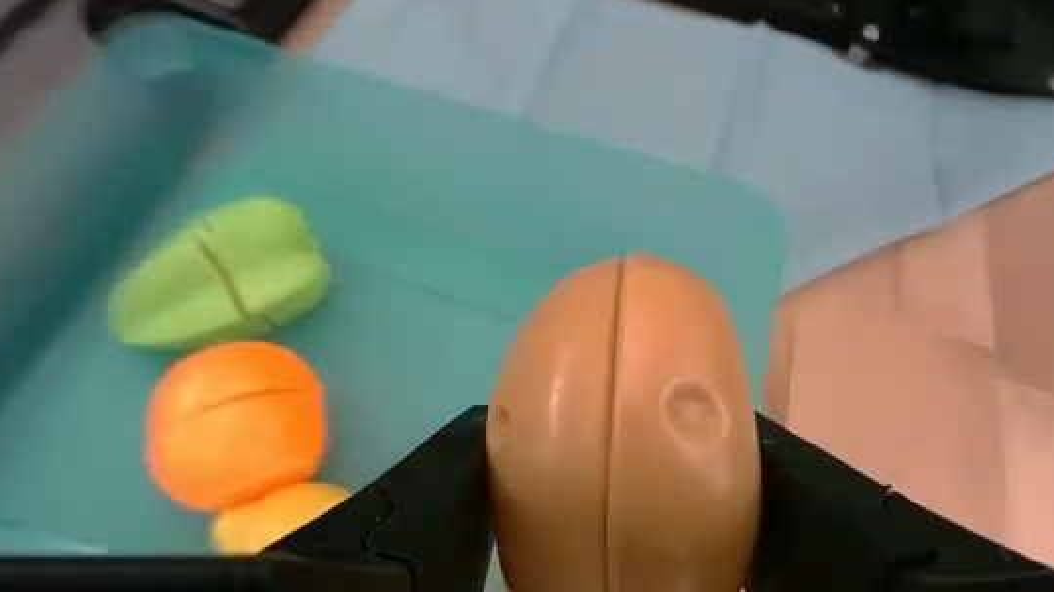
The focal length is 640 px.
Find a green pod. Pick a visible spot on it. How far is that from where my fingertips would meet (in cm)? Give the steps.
Where the fingertips would meet: at (613, 436), depth ~ 11.0 cm
Green pod: at (231, 278), depth ~ 22.0 cm
Ahead = object depth - fingertip depth = 22.0 - 11.0 = 11.0 cm
Right of the fingertips ~ -12.2 cm
Down from the fingertips ~ -3.5 cm
Total distance = sqrt(ahead**2 + right**2 + down**2) = sqrt(11.0**2 + (-12.2)**2 + (-3.5)**2) = 16.8 cm
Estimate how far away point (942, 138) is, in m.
0.344
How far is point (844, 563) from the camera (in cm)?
6.7
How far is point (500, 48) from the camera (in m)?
0.348
